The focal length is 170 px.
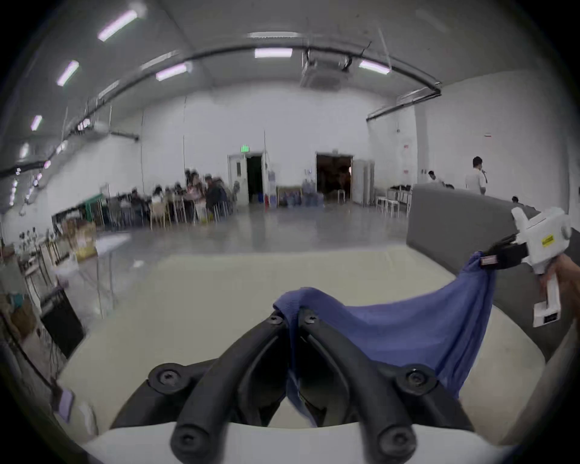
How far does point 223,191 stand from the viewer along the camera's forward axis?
4.799 meters

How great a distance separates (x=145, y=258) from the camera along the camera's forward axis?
2.191 metres

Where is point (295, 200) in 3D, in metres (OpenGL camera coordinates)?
(0.190, 1.180, -6.302)

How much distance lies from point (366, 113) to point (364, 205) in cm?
432.2

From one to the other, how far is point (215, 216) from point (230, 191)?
4.076 feet

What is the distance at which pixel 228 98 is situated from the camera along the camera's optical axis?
208.82 inches

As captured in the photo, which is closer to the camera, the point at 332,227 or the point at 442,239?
the point at 442,239

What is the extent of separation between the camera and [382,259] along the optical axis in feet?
3.425

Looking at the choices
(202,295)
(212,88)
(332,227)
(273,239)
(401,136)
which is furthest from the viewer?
(401,136)

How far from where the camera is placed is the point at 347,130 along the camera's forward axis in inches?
245.79

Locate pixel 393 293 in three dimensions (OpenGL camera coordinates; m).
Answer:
(0.500, -0.296, -0.707)

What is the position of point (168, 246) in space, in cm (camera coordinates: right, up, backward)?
(-230.7, -25.5, -272.6)

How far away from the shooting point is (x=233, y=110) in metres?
5.527

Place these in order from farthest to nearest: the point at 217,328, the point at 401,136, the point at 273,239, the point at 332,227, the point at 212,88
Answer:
the point at 401,136 > the point at 212,88 > the point at 332,227 > the point at 273,239 > the point at 217,328

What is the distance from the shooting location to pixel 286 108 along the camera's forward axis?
18.858ft

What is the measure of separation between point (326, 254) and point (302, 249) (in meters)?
1.426

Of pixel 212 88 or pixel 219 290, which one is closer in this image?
pixel 219 290

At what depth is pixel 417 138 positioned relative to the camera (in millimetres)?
5247

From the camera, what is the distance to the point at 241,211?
19.327 feet

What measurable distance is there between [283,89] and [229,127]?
2736mm

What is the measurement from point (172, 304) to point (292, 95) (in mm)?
7731

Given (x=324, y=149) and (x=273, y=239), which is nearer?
(x=273, y=239)

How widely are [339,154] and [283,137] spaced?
2.436m
